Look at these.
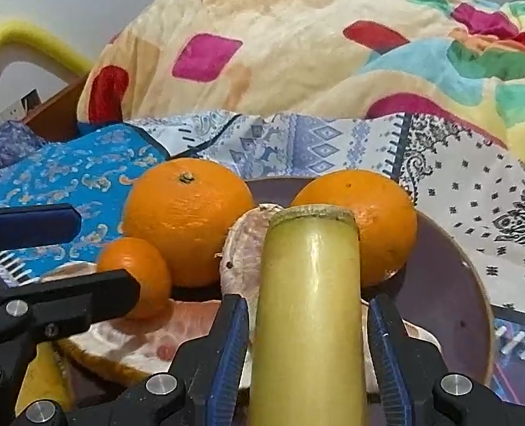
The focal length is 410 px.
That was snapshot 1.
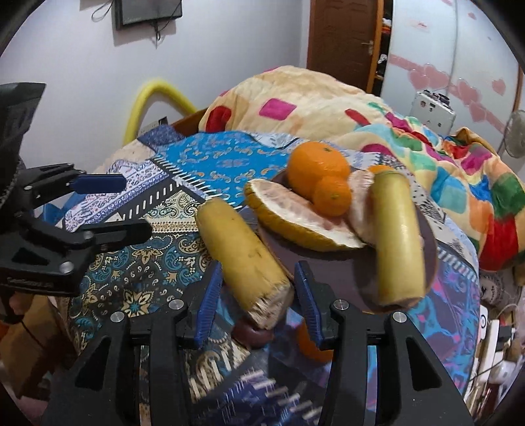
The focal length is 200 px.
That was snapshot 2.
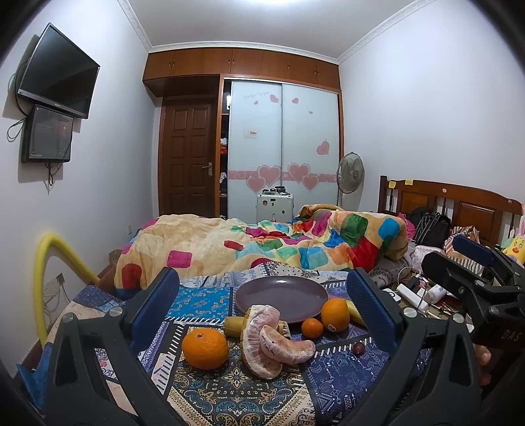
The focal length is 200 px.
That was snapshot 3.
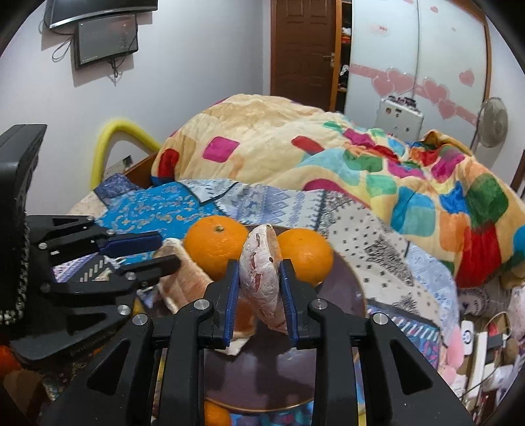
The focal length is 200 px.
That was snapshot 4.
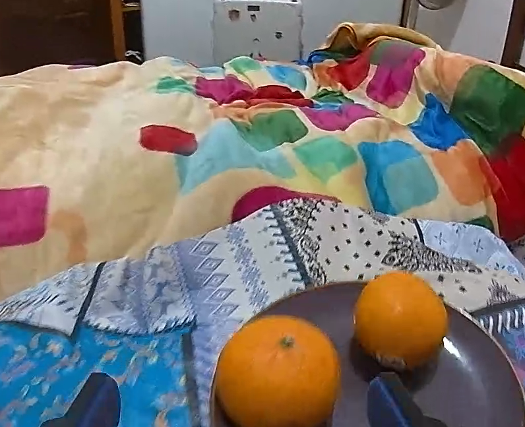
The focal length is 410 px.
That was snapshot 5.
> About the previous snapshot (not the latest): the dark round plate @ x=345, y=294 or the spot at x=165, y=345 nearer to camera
The spot at x=165, y=345, I think.
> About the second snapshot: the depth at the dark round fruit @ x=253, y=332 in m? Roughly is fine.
It's 0.11 meters away.
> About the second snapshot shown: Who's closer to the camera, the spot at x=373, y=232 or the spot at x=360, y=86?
Going with the spot at x=373, y=232.
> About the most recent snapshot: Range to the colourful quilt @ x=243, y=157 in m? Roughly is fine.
That's 0.48 meters.
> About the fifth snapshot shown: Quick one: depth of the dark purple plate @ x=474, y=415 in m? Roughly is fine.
Around 0.21 meters.
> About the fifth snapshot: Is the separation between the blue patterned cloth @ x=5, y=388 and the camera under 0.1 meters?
no
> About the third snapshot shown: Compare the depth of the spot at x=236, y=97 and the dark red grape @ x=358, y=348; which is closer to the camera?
The dark red grape @ x=358, y=348, it seems.
